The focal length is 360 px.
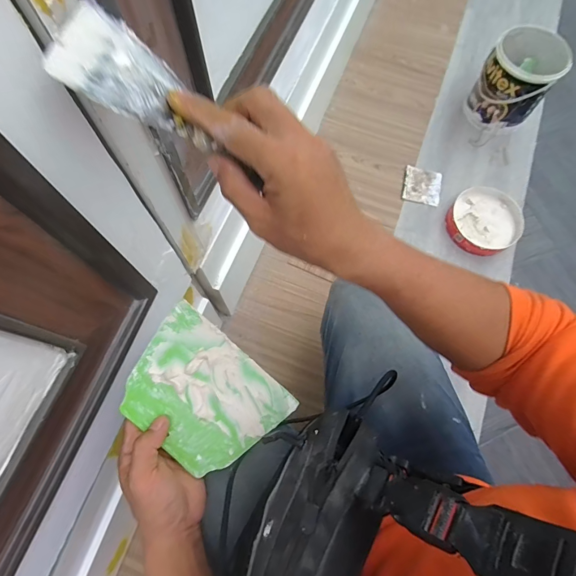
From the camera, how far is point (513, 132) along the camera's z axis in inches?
41.37

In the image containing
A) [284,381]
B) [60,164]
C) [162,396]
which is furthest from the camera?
[284,381]

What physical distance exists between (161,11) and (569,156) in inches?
46.28

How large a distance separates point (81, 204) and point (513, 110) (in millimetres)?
1113

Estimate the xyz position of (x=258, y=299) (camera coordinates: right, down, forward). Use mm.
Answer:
(-72, 29, 882)

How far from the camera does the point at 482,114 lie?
1.021 metres

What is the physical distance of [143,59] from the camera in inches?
9.13

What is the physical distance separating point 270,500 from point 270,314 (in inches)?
22.99

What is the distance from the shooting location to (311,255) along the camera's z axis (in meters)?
0.265

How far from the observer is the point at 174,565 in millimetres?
332

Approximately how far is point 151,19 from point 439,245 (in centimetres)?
79.0

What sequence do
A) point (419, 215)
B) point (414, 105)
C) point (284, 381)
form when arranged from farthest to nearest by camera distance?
point (414, 105) → point (419, 215) → point (284, 381)

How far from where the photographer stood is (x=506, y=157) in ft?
3.338

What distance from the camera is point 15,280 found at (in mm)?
257

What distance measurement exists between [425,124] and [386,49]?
0.323 metres

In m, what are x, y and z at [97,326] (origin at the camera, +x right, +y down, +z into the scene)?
(-0.196, 0.040, 0.371)

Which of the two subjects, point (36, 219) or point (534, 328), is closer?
point (36, 219)

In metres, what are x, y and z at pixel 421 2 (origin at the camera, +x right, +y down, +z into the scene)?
(0.454, -0.968, 1.220)

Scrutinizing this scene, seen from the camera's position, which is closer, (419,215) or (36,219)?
(36,219)

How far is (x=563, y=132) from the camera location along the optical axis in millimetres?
1048

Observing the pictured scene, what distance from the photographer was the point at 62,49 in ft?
0.666

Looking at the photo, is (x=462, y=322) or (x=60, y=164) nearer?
(x=60, y=164)

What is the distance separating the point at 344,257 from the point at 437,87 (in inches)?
43.39
